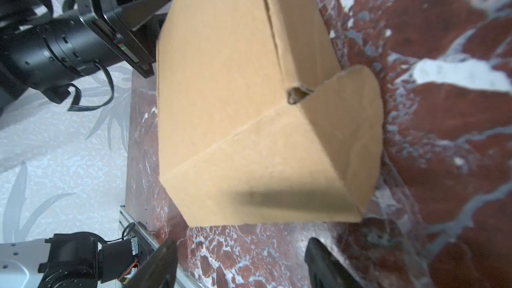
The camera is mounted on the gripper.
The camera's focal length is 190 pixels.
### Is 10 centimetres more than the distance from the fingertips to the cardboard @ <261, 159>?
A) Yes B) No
A

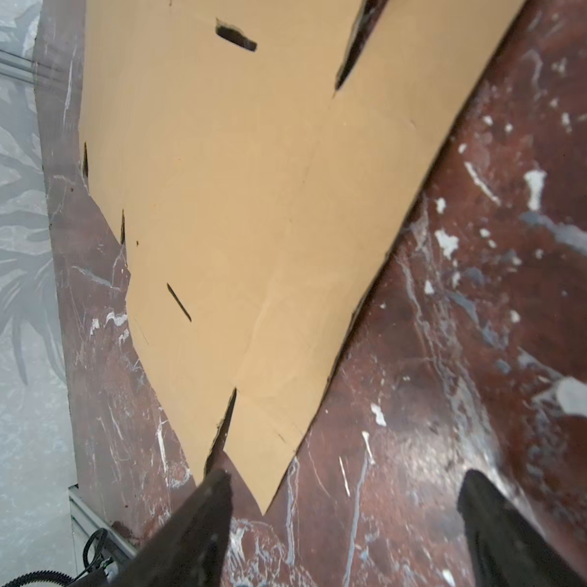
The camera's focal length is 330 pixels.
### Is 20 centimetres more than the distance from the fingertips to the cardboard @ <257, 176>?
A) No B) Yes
B

